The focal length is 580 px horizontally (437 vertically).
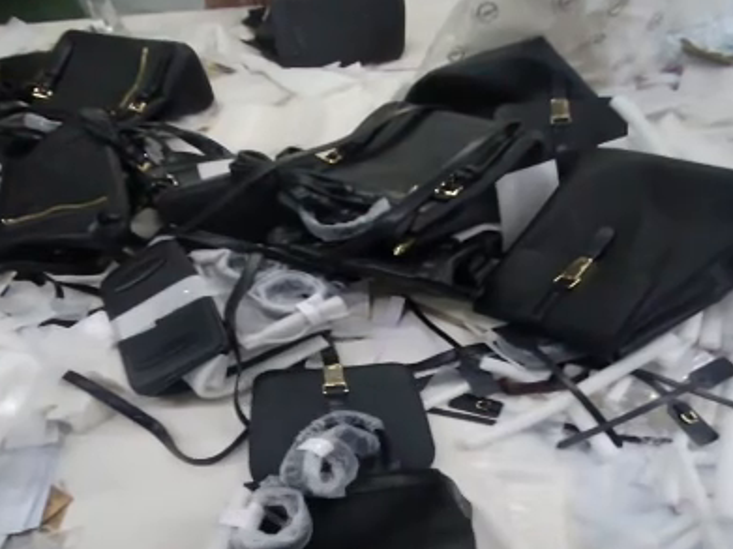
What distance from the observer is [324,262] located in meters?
0.721

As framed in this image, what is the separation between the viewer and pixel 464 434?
0.598 metres

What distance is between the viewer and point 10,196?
895 millimetres

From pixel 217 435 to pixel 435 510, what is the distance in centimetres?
27.8

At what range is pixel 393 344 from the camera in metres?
0.727

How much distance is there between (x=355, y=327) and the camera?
750 mm

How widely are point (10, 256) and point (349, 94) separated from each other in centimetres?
63.5

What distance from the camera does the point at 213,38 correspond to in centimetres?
132.2

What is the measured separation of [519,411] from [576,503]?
5.48 inches

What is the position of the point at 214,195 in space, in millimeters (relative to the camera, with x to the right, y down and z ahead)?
(-197, -129, 801)

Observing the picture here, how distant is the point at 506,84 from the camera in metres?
0.941

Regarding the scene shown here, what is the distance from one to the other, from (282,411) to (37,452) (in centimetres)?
28.1

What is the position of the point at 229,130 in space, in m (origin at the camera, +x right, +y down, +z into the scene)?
(-0.231, -0.307, 1.072)

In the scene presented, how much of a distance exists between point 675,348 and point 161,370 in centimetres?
56.7

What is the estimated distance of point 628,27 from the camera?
101.2 cm

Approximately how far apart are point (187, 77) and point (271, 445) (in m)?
0.851

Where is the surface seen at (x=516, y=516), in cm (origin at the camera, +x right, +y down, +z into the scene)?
(15.1, 31.5, 52.8)

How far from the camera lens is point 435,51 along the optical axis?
3.450ft
